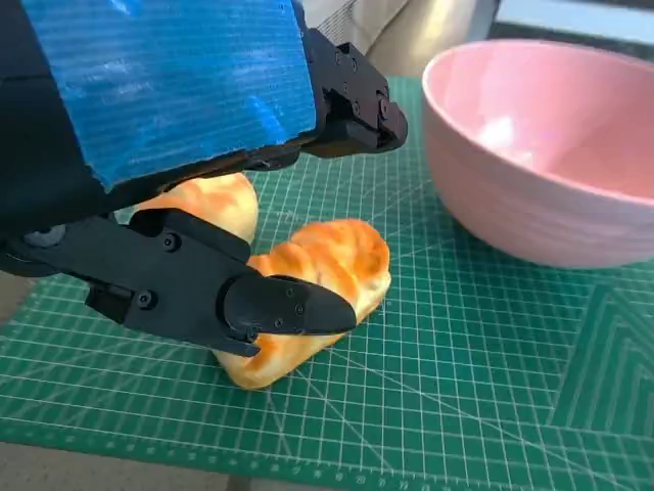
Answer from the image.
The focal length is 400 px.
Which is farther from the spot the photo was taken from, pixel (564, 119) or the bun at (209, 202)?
It would be pixel (564, 119).

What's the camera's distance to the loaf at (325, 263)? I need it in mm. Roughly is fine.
About 214 mm.

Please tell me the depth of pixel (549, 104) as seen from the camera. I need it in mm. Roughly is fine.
I'd say 305 mm.

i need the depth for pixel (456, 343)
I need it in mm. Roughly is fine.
I'd say 232 mm.

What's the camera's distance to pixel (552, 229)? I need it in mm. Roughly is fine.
Looks like 206 mm.

